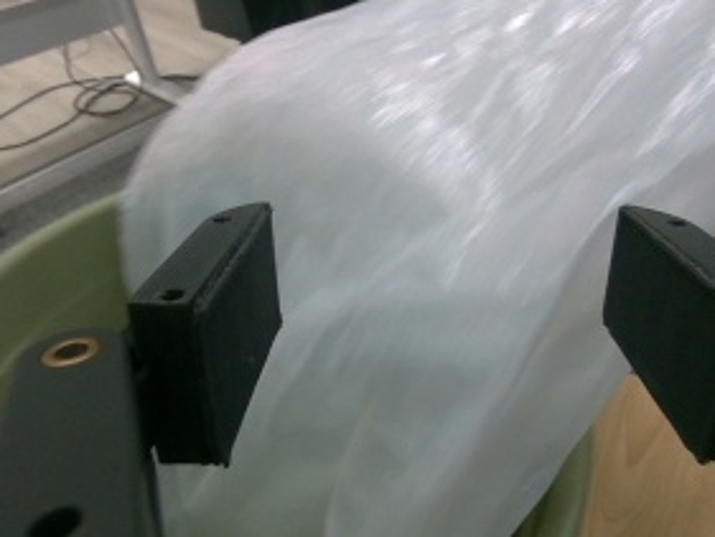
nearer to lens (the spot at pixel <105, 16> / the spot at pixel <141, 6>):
The spot at pixel <105, 16>.
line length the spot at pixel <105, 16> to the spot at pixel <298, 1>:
66 centimeters.
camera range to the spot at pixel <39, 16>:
171 centimeters.
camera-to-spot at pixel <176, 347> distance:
8 centimeters.
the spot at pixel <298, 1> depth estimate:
169 centimeters.
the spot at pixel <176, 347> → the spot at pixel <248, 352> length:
2 centimeters.
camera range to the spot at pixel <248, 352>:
10 centimeters.
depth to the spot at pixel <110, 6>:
185 centimeters.
